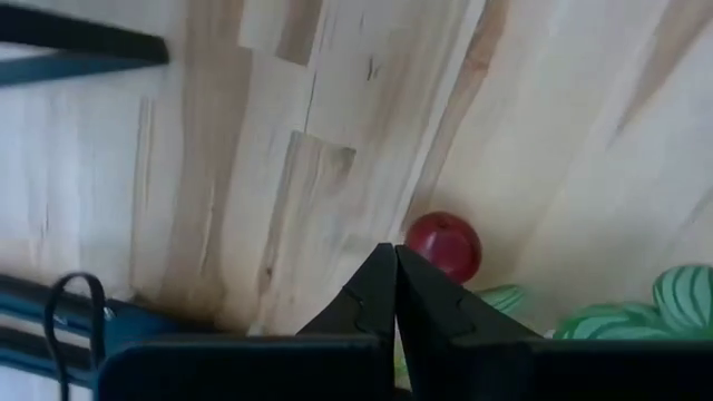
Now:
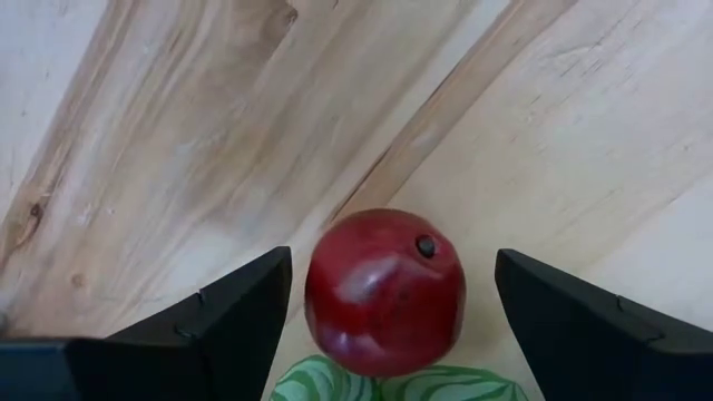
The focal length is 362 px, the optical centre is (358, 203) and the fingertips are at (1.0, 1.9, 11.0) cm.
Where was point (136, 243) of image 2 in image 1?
[313, 272]
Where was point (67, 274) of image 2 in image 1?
[286, 298]
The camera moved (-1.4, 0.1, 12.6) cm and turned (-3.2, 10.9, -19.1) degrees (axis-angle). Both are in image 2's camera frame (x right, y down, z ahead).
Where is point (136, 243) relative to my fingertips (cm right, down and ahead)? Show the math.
In image 1: (313, 272)
Lens distortion: small
With the camera's turn undone = (313, 272) rotated by (3.2, -10.9, 19.1) degrees = (224, 223)
Disparity in x = 224 − 136 = 88 px
Pixels from centre = 224 − 358 = -134 px
Depth = (focal length × move right − pixels from centre × move ahead) ÷ disparity = (362 × (-1.4) − (-134) × 12.6) ÷ 88 = (-506.8 − (-1688.4)) ÷ 88 = 1181.6 ÷ 88 = 13.4 cm
Right of the camera = (x − centre x) × depth ÷ focal length = (136 − 358) × 13.4 ÷ 362 = -8.2 cm
Down from the camera = (y − centre y) × depth ÷ focal length = (243 − 203) × 13.4 ÷ 362 = 1.5 cm
Offset = (right, down, depth) − fingertips = (-8.2, 1.5, 13.4) − (1.0, 1.9, 11.0) = (-9.2, -0.4, 2.4) cm
Would the fingertips close on that exact spot? no
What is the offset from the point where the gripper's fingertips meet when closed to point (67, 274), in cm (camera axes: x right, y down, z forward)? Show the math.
In image 1: (286, 298)
Lens distortion: small
With the camera's turn undone = (286, 298) rotated by (3.2, -10.9, 19.1) degrees = (187, 241)
Disparity in x = 187 − 67 = 120 px
Pixels from centre = 187 − 358 = -171 px
Depth = (focal length × move right − pixels from centre × move ahead) ÷ disparity = (362 × (-1.4) − (-171) × 12.6) ÷ 120 = (-506.8 − (-2154.6)) ÷ 120 = 1647.8 ÷ 120 = 13.7 cm
Right of the camera ≈ -11.2 cm
Down from the camera ≈ 2.7 cm
Offset = (right, down, depth) − fingertips = (-11.2, 2.7, 13.7) − (1.0, 1.9, 11.0) = (-12.2, 0.8, 2.7) cm
Would the fingertips close on that exact spot? no
